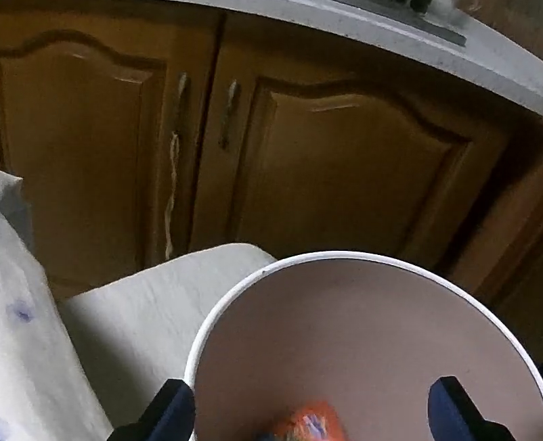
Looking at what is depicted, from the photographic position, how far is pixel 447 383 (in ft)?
0.326

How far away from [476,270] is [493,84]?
1.103ft

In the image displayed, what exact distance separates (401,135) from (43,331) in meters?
0.535

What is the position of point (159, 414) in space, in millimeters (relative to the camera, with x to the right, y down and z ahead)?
(-29, 47, 93)

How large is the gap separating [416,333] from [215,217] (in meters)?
0.494

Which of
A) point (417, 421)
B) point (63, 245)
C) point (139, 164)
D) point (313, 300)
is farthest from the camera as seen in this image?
point (63, 245)

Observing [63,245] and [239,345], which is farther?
[63,245]

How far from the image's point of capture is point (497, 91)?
19.59 inches

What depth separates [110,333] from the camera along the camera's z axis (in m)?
0.429

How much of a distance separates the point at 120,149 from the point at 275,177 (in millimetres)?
254

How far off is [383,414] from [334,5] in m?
0.496

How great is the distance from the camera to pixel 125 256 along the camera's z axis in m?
0.782

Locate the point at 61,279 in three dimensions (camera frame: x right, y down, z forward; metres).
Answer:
(-0.467, 0.115, 0.836)

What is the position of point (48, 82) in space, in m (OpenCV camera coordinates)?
(-0.352, -0.227, 0.568)

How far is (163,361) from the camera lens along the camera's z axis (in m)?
0.419

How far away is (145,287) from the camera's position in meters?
0.494

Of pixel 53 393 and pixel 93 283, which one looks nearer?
pixel 53 393

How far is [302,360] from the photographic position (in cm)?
28.6

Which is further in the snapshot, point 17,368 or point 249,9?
point 249,9

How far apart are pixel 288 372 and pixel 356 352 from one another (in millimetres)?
52

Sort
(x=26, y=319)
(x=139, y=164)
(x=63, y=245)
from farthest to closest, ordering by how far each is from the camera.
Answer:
1. (x=63, y=245)
2. (x=139, y=164)
3. (x=26, y=319)

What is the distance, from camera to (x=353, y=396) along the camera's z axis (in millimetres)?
313

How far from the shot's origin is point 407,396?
287 mm
